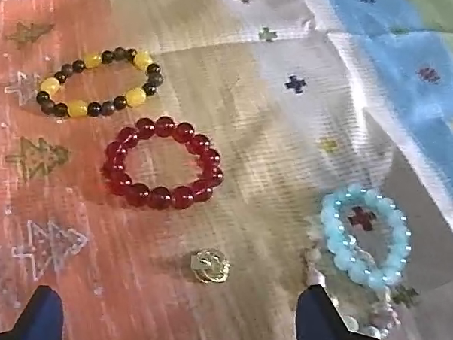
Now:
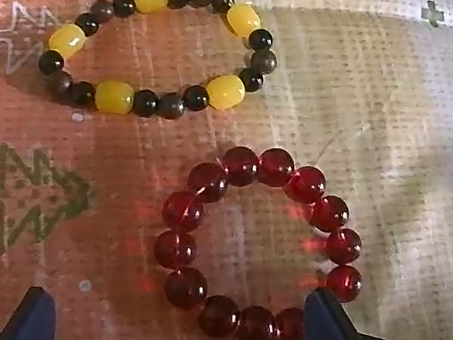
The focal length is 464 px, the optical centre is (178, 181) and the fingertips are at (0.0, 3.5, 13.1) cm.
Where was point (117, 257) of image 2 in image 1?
[84, 177]
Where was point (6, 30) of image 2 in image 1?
[16, 86]
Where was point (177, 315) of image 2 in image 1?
[117, 199]
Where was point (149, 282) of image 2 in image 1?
[102, 186]
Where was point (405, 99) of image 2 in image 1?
[246, 84]
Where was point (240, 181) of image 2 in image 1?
[147, 136]
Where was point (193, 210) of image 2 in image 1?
[121, 149]
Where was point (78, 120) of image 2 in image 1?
[60, 122]
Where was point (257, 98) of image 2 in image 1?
[154, 97]
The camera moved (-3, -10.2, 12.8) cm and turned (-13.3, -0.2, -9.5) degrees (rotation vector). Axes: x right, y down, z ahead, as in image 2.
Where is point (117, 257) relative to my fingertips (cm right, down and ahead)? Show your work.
Same point in image 1: (84, 177)
Lens distortion: small
With the camera's turn undone = (84, 177) rotated by (13.3, 0.2, 9.5) degrees = (94, 51)
Parallax in y = 51 − 257 = -206 px
Pixels from centre = 51 − 181 = -130 px
Depth = (focal length × move down − pixels from centre × move ahead) ÷ parallax = (464 × (-10.2) − (-130) × 12.8) ÷ (-206) = (-4732.8 − (-1664)) ÷ (-206) = -3068.8 ÷ (-206) = 14.9 cm
Right of the camera = (x − centre x) × depth ÷ focal length = (117 − 178) × 14.9 ÷ 464 = -2.0 cm
Down from the camera = (y − centre y) × depth ÷ focal length = (257 − 181) × 14.9 ÷ 464 = 2.4 cm
From the fingertips = (right, down, depth) − fingertips = (-2.0, 2.4, 14.9) − (0.0, 3.5, 13.1) = (-2.0, -1.1, 1.8) cm
Would closing now pinch that exact spot? no
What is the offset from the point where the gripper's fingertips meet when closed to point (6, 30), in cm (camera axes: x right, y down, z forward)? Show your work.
Same point in image 1: (16, 86)
Lens distortion: large, but it mostly cancels out here
With the camera's turn undone = (16, 86) rotated by (13.3, 0.2, 9.5) degrees = (33, -62)
Parallax in y = -62 − 30 = -92 px
Pixels from centre = -62 − 181 = -243 px
Depth = (focal length × move down − pixels from centre × move ahead) ÷ parallax = (464 × (-10.2) − (-243) × 12.8) ÷ (-92) = (-4732.8 − (-3110.4)) ÷ (-92) = -1622.4 ÷ (-92) = 17.6 cm
Right of the camera ≈ -7.2 cm
Down from the camera ≈ -6.3 cm
From the fingertips = (right, down, depth) − fingertips = (-7.2, -6.3, 17.6) − (0.0, 3.5, 13.1) = (-7.2, -9.8, 4.5) cm
Would closing now pinch that exact spot? no
